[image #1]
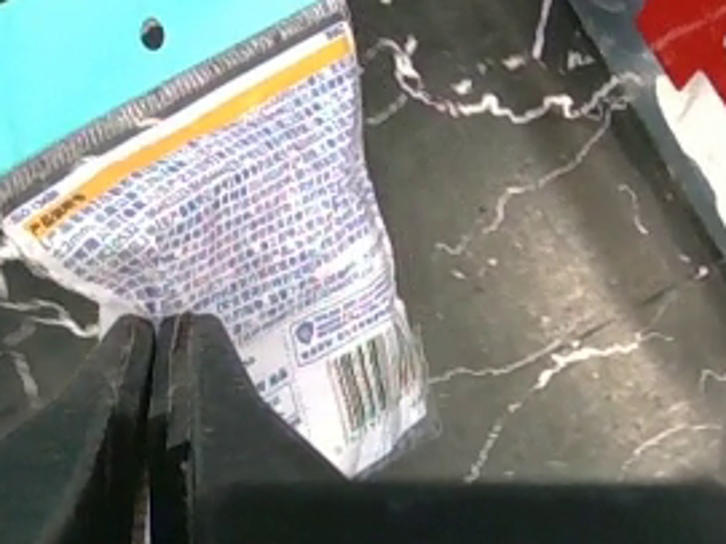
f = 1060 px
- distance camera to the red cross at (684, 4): 9.3 inches
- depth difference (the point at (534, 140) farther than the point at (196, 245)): 4.9 inches
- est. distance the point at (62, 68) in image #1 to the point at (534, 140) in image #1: 6.3 inches
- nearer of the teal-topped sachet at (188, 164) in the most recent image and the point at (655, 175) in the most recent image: the teal-topped sachet at (188, 164) in the most recent image
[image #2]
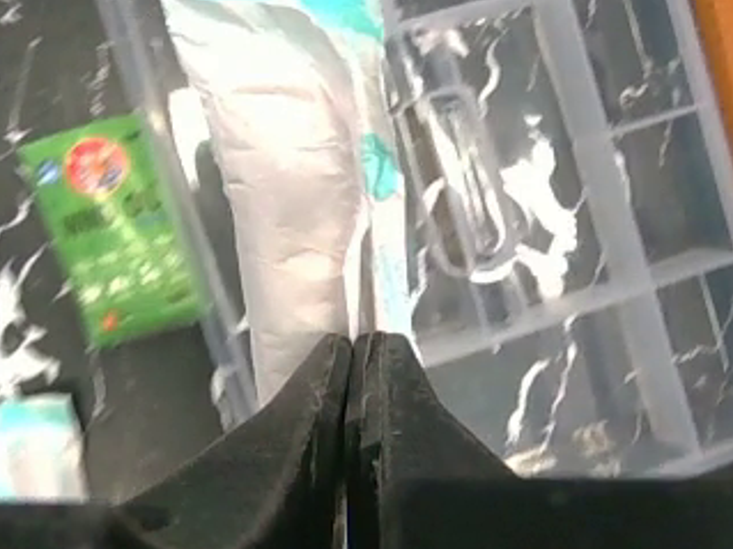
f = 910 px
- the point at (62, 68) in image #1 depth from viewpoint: 5.5 inches
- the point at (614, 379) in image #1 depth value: 10.7 inches
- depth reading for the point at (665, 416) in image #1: 10.7 inches
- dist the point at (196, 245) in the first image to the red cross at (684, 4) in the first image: 5.4 inches
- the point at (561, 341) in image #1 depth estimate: 10.7 inches
